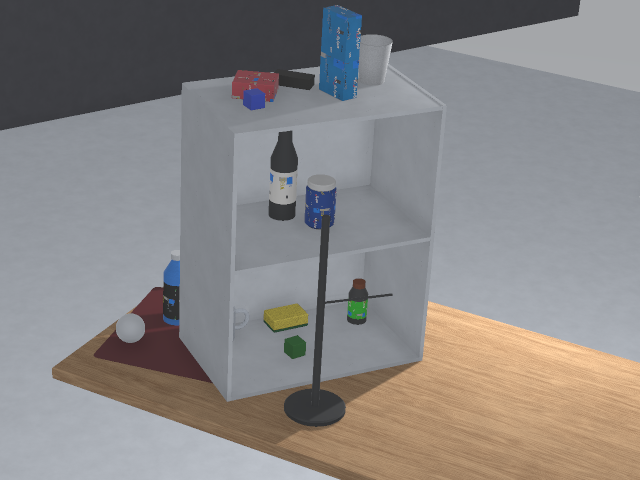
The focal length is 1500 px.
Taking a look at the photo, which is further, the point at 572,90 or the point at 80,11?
the point at 572,90

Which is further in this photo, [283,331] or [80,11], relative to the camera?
[80,11]

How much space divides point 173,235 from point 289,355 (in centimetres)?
261.6

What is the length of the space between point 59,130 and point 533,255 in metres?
2.282

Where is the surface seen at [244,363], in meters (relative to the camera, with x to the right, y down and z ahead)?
(-0.169, 0.276, 3.344)

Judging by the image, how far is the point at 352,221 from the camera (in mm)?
3317

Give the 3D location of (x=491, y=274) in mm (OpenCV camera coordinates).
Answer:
(661, 133, 5770)

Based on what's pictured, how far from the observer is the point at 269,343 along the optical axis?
342.8 cm

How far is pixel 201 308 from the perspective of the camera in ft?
10.750

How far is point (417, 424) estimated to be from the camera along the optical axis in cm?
317.9

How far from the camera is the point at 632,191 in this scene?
257.21 inches

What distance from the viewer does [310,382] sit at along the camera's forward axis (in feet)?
10.820

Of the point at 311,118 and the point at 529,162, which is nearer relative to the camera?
the point at 311,118

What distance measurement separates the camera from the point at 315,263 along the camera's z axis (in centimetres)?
352.8

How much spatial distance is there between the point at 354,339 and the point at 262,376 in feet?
0.895

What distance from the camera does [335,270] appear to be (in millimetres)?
3563

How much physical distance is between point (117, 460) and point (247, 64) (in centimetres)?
328.6

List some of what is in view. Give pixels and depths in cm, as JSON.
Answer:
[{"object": "cup", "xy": [374, 58], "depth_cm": 317.9}, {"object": "jar", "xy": [320, 200], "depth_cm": 323.5}]
